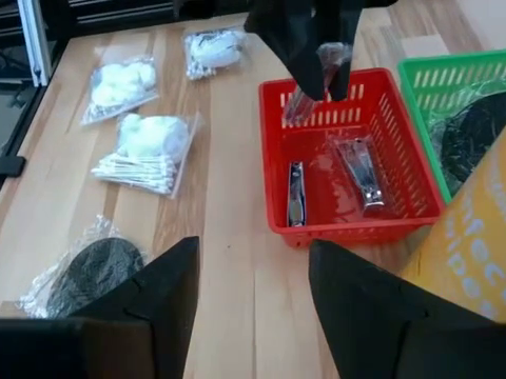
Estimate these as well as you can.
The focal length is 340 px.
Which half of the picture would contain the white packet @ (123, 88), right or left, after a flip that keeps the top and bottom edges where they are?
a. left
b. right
b. right
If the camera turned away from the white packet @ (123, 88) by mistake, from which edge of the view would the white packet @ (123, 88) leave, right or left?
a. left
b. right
a. left
